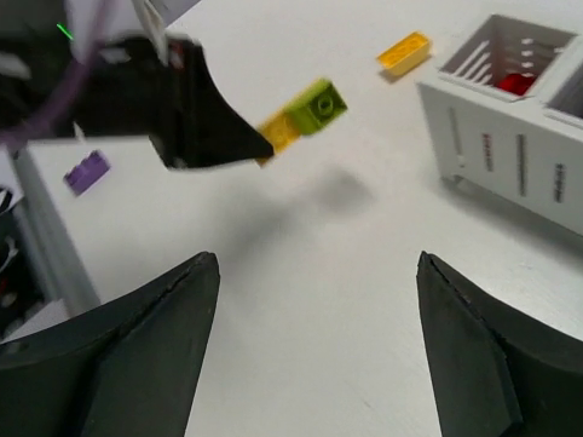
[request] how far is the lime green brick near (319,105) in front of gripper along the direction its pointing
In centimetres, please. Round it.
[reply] 26 cm
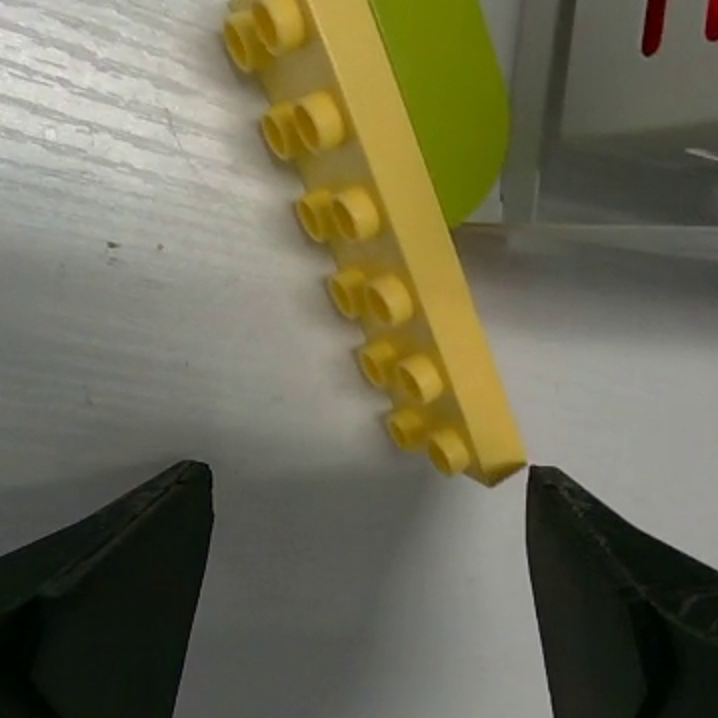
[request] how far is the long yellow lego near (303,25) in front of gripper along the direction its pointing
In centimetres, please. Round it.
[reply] 4 cm
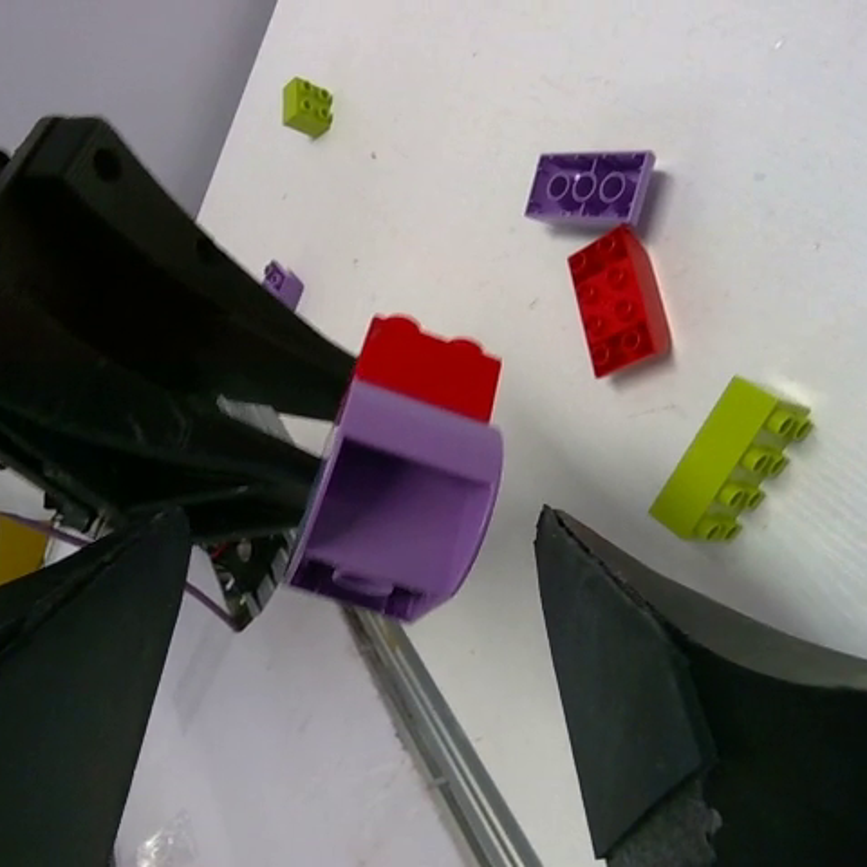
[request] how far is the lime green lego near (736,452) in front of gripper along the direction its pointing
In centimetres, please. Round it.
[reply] 8 cm
